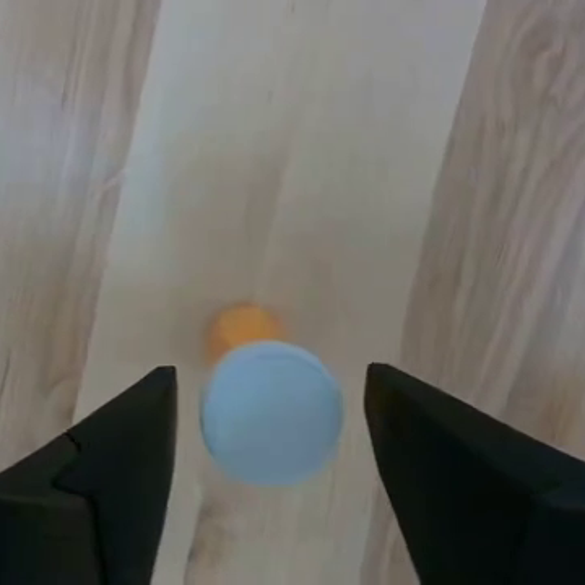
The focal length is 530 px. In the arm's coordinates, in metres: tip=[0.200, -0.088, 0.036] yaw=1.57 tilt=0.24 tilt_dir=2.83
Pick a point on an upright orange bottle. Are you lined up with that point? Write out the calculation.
Upright orange bottle: pixel (268, 405)
Where the gripper would land: (271, 389)
Offset right in the picture ≈ -0.004 m
Offset up in the picture ≈ 0.001 m
Picture right, in the arm's axes = (cos(yaw), sin(yaw)) = (cos(1.57), sin(1.57)) = (0.001, 1.000)
Picture up, in the arm's axes = (-sin(yaw), cos(yaw)) = (-1.000, 0.001)
Move = offset right · picture right + offset up · picture up = -0.004 · (0.001, 1.000) + 0.001 · (-1.000, 0.001) = (-0.001, -0.004) m
Target = tip + move = (0.200, -0.088) + (-0.001, -0.004) = (0.199, -0.092) m
Length of the move = √((-0.001)² + (-0.004)²) = 0.004 m
Lined up (within 0.02 m)? 0.004 < 0.02, so yes
